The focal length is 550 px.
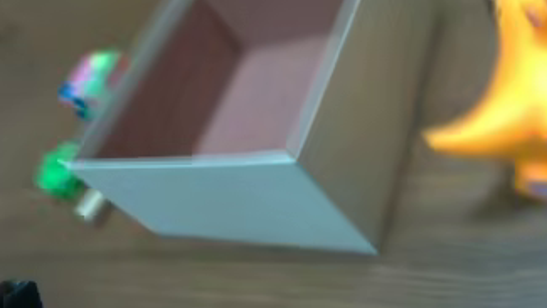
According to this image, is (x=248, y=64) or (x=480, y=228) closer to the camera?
(x=480, y=228)

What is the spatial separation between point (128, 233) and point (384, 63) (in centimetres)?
24.9

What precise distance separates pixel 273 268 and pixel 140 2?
1.726 feet

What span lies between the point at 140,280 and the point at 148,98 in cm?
13.3

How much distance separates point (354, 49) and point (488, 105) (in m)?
0.075

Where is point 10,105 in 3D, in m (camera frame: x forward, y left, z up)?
(0.768, 0.364, 0.069)

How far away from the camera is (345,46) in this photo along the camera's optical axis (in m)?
0.281

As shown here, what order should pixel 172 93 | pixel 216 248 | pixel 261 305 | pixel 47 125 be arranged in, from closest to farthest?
1. pixel 261 305
2. pixel 216 248
3. pixel 172 93
4. pixel 47 125

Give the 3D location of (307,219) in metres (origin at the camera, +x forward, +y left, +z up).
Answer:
(0.293, -0.018, -0.034)

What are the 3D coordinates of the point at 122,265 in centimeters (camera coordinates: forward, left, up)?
(42.1, 11.3, -8.3)

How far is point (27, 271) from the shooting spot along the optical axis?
0.486 metres

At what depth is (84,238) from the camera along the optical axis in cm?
47.1

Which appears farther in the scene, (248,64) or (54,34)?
(54,34)

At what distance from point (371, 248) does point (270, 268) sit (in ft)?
0.232

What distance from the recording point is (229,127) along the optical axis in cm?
45.1

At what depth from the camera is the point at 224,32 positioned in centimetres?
48.3

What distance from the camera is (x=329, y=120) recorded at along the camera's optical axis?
10.51 inches

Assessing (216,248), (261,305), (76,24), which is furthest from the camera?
(76,24)

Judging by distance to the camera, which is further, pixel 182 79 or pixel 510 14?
pixel 182 79

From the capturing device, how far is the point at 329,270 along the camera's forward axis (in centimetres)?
31.6

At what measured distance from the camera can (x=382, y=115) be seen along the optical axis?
0.313 m

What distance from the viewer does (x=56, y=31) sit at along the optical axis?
0.870m

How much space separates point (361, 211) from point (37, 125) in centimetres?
51.2
